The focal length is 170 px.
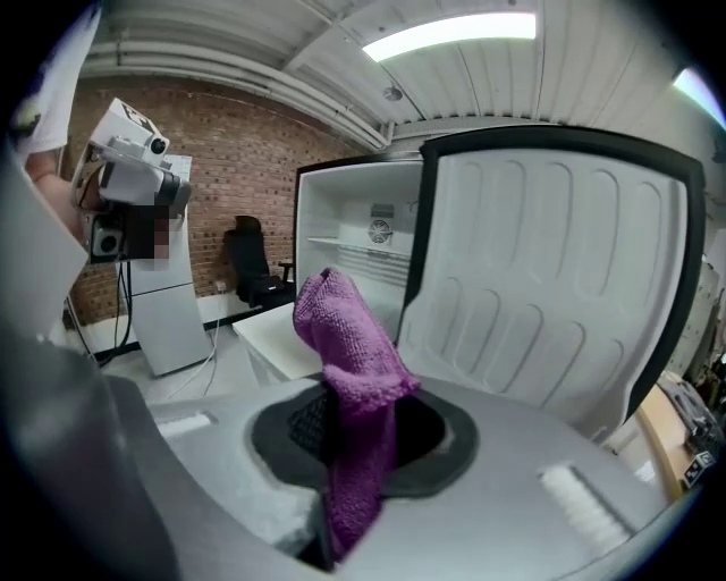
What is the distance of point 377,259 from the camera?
627 mm

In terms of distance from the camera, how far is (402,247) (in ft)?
1.75

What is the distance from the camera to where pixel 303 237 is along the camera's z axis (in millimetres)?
512

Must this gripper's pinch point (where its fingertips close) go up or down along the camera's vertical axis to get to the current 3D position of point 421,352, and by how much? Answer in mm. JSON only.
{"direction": "down", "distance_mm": 62}

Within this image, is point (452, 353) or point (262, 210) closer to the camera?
point (452, 353)

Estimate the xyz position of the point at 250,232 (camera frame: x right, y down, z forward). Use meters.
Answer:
(-1.065, -0.523, 1.370)

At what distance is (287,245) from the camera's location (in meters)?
1.91

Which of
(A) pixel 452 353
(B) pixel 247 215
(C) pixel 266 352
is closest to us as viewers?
(A) pixel 452 353

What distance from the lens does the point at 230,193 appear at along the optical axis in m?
1.25

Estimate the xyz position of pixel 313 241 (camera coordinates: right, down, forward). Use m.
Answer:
(-0.172, -0.158, 0.546)

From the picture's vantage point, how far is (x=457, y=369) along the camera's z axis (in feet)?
0.81

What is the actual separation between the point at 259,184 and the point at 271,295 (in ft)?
3.80

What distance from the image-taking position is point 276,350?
1.205 ft

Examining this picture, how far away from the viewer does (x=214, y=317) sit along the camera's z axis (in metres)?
1.40

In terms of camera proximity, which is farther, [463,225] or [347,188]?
[347,188]

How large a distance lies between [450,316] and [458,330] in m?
0.03

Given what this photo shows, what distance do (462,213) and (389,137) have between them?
9.538 feet

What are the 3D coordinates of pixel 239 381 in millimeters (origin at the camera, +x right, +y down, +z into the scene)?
(-880, 655, 958)

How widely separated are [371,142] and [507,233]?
2.82 m

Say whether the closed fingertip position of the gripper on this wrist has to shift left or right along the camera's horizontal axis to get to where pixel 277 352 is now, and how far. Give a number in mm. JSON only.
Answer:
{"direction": "left", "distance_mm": 199}

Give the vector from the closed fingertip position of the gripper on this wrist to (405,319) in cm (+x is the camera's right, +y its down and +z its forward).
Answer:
(7.5, 0.0, 17.9)

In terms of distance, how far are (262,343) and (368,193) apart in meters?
0.57

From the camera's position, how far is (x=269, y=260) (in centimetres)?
178.6

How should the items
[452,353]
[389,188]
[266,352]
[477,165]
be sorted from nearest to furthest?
1. [477,165]
2. [452,353]
3. [266,352]
4. [389,188]

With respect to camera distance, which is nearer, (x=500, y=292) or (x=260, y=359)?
(x=500, y=292)

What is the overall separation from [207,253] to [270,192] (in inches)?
35.27

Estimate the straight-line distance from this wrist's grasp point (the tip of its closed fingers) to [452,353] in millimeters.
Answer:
220
